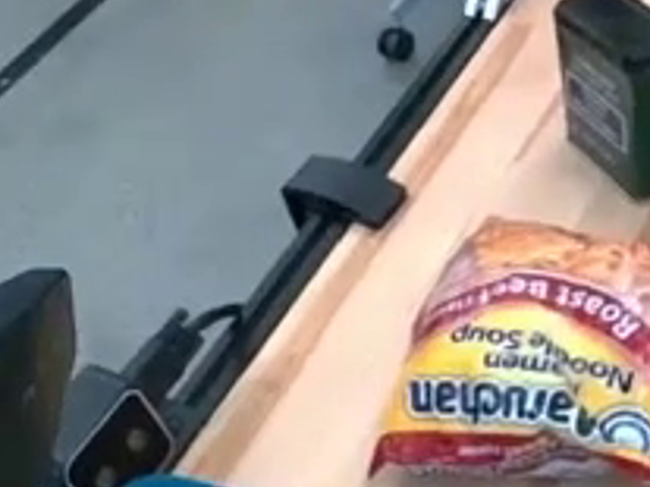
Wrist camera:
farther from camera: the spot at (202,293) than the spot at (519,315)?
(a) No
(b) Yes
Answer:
b
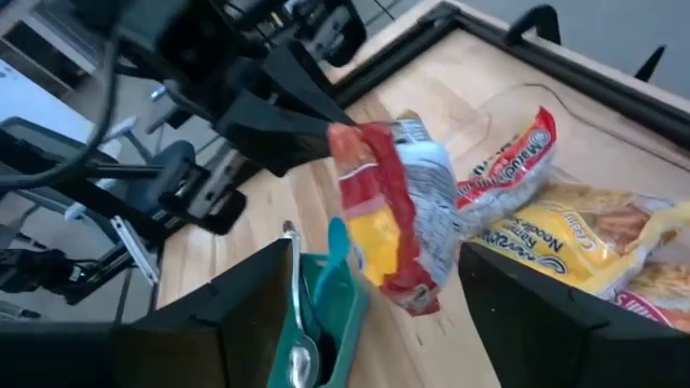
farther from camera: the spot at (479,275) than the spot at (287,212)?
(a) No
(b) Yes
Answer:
a
